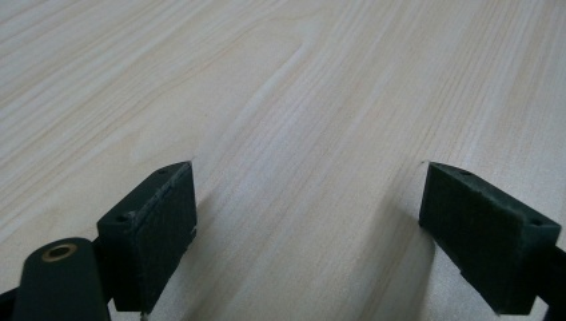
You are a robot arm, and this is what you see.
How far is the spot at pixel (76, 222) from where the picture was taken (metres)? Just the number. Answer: 0.103
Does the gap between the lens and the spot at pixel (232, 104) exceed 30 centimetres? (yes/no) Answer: no
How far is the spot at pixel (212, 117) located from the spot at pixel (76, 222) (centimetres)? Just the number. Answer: 6.4
